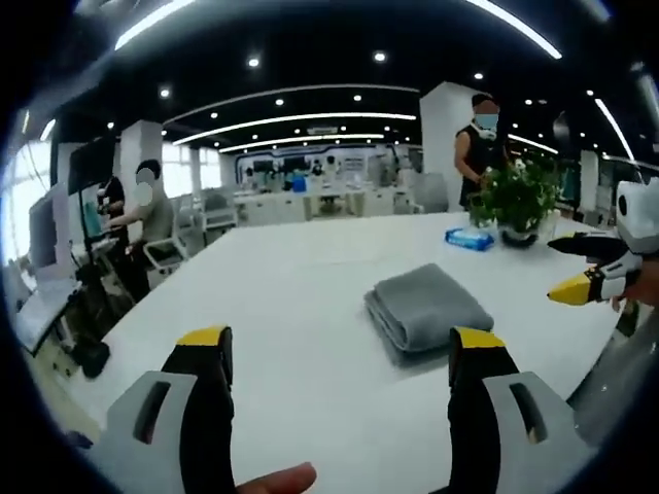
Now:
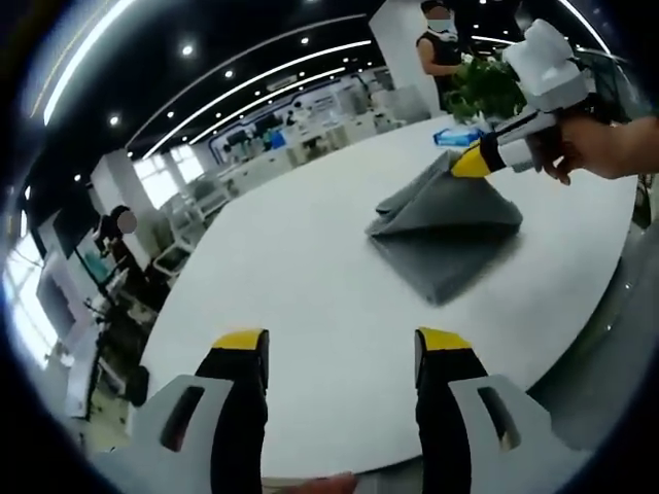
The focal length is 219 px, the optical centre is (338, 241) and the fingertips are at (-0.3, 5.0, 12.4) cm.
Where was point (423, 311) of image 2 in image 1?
[397, 379]
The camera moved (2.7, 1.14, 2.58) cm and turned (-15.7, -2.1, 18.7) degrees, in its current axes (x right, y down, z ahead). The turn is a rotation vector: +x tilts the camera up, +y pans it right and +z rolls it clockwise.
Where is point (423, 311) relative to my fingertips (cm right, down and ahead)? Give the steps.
Same point in image 1: (397, 379)
Lens distortion: too large to triangulate
Depth ≈ 22.2 cm
Right of the camera ≈ 9.4 cm
Down from the camera ≈ 7.7 cm
From the fingertips = (right, down, depth) - fingertips = (9.4, 7.7, 22.2) - (-0.3, 5.0, 12.4) = (9.7, 2.7, 9.8) cm
Would closing now pinch that exact spot? no
